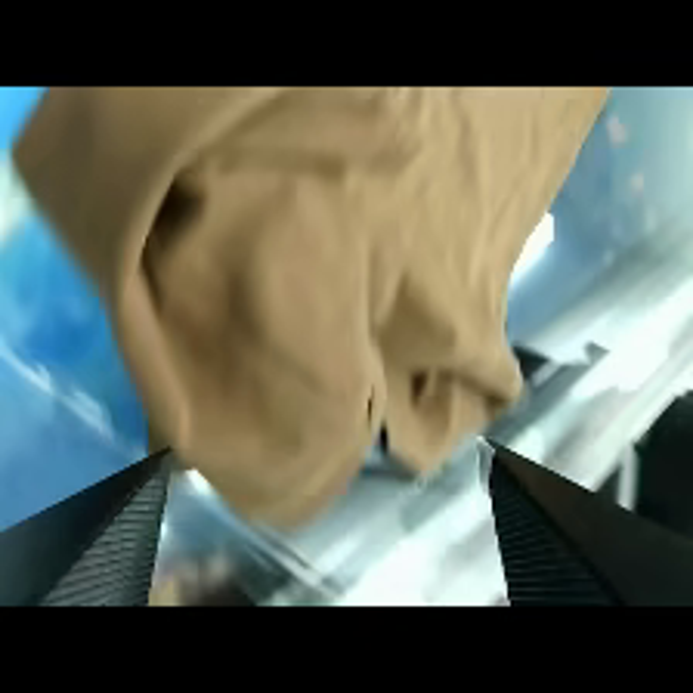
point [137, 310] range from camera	28.7 cm
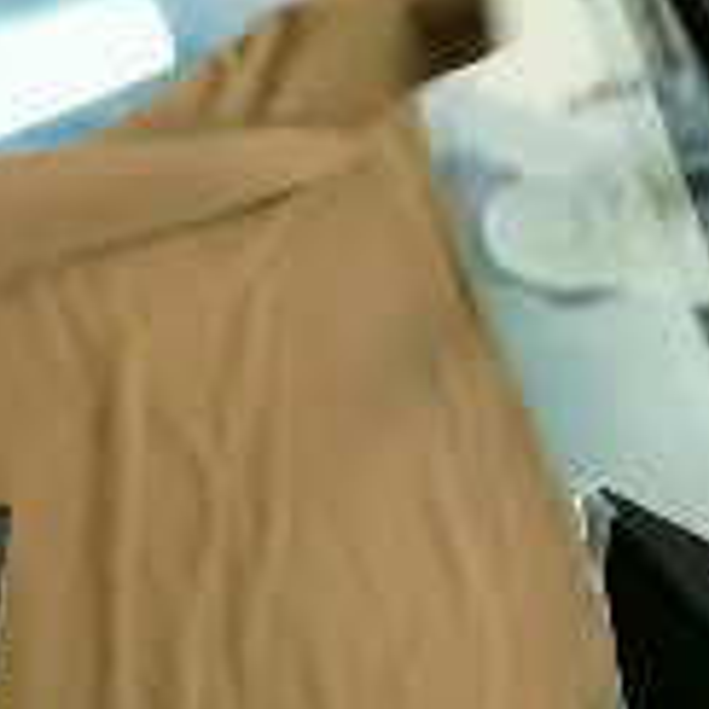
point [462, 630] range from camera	66.4 cm
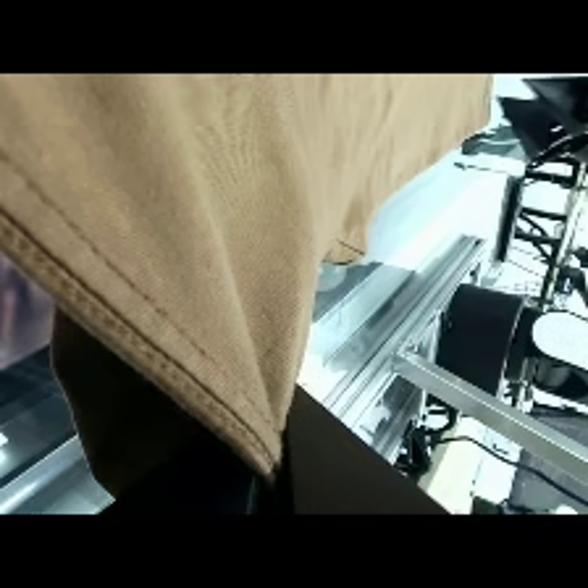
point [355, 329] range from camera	47.5 cm
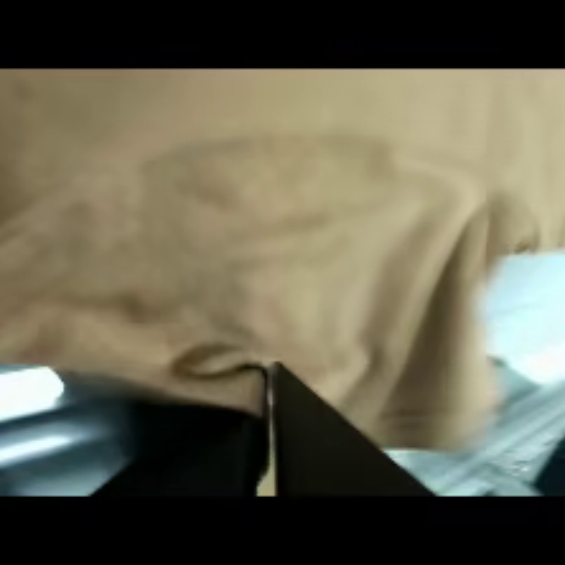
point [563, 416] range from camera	55.7 cm
